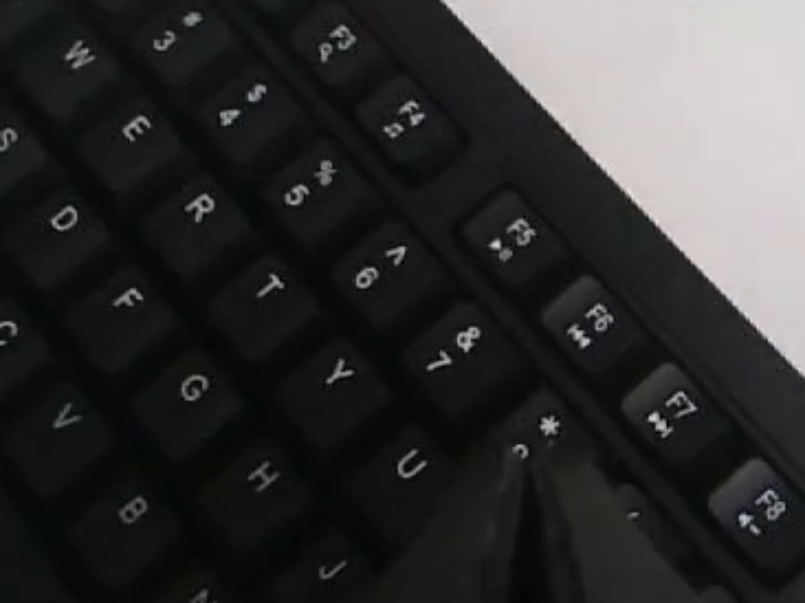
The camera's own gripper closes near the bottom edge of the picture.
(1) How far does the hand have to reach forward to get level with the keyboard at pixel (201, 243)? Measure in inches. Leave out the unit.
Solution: 2.8
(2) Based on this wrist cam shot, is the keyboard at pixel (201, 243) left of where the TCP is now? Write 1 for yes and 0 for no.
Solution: 1
